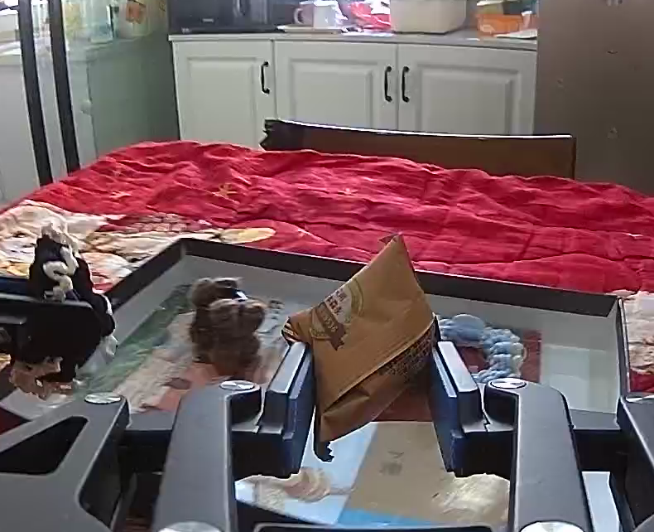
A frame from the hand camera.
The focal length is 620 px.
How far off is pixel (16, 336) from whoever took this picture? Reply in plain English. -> The z-distance from the camera to pixel (16, 336) is 17.9 cm.
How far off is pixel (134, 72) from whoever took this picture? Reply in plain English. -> The z-distance from the camera to pixel (134, 72) is 221.3 cm.
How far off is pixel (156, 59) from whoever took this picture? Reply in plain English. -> The z-distance from the camera to pixel (156, 59) is 229.0 cm.
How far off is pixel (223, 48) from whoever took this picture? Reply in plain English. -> The z-distance from the camera to pixel (223, 48) is 210.2 cm.
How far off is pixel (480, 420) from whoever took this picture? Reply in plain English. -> The z-distance from the camera to pixel (480, 420) is 10.3 cm.
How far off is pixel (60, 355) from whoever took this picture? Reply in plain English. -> The z-distance from the camera to pixel (60, 355) is 20.1 cm.
